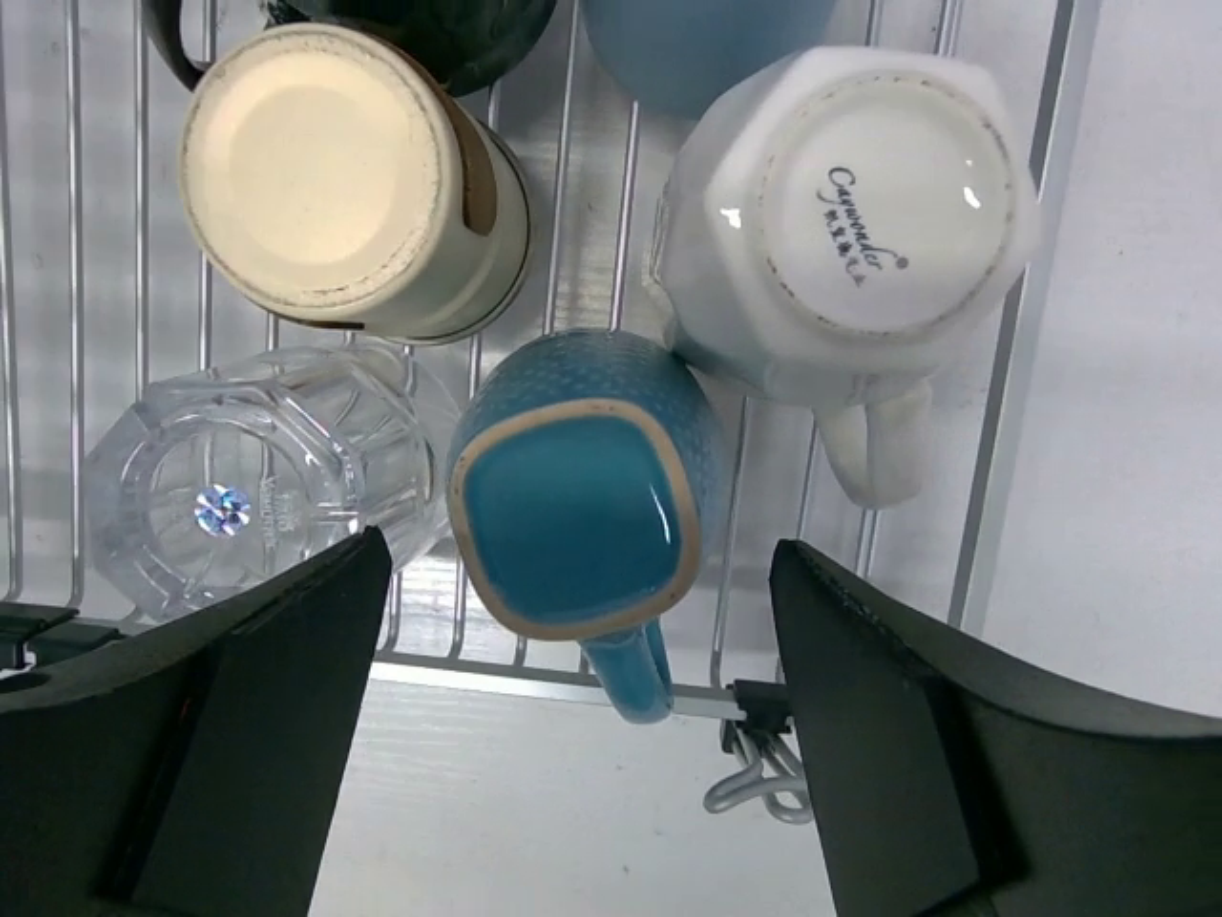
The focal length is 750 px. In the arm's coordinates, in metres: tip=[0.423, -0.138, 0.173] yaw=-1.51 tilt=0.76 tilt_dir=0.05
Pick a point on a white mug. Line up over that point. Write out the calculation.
White mug: pixel (850, 211)
Going straight down, the gripper lands at: (579, 549)
Gap right in the image ≈ 0.048 m
Gap up in the image ≈ 0.065 m
Image right, in the arm's axes = (cos(yaw), sin(yaw)) = (cos(-1.51), sin(-1.51)) = (0.061, -0.998)
Image up, in the arm's axes = (-sin(yaw), cos(yaw)) = (0.998, 0.061)
Move = gap right * image right + gap up * image up = 0.048 * (0.061, -0.998) + 0.065 * (0.998, 0.061) = (0.068, -0.044) m
New position = tip + move = (0.423, -0.138) + (0.068, -0.044) = (0.491, -0.182) m
Distance to move = sqrt(0.068^2 + (-0.044)^2) = 0.081 m
Lined up before moving (within 0.02 m)? 0.081 >= 0.02, so no
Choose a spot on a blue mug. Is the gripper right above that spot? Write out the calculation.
Blue mug: pixel (587, 453)
Going straight down, the gripper lands at: (579, 549)
Gap right in the image ≈ 0.001 m
Gap up in the image ≈ 0.019 m
Image right, in the arm's axes = (cos(yaw), sin(yaw)) = (cos(-1.51), sin(-1.51)) = (0.061, -0.998)
Image up, in the arm's axes = (-sin(yaw), cos(yaw)) = (0.998, 0.061)
Move = gap right * image right + gap up * image up = 0.001 * (0.061, -0.998) + 0.019 * (0.998, 0.061) = (0.019, 0.000) m
New position = tip + move = (0.423, -0.138) + (0.019, 0.000) = (0.442, -0.138) m
Distance to move = sqrt(0.019^2 + 0.000^2) = 0.019 m
Lined up (within 0.02 m)? 0.019 < 0.02, so yes
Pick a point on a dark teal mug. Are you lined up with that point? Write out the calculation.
Dark teal mug: pixel (468, 42)
Going straight down, the gripper lands at: (579, 549)
Gap right in the image ≈ -0.034 m
Gap up in the image ≈ 0.127 m
Image right, in the arm's axes = (cos(yaw), sin(yaw)) = (cos(-1.51), sin(-1.51)) = (0.061, -0.998)
Image up, in the arm's axes = (-sin(yaw), cos(yaw)) = (0.998, 0.061)
Move = gap right * image right + gap up * image up = -0.034 * (0.061, -0.998) + 0.127 * (0.998, 0.061) = (0.125, 0.042) m
New position = tip + move = (0.423, -0.138) + (0.125, 0.042) = (0.548, -0.096) m
Distance to move = sqrt(0.125^2 + 0.042^2) = 0.132 m
Lined up (within 0.02 m)? 0.132 >= 0.02, so no
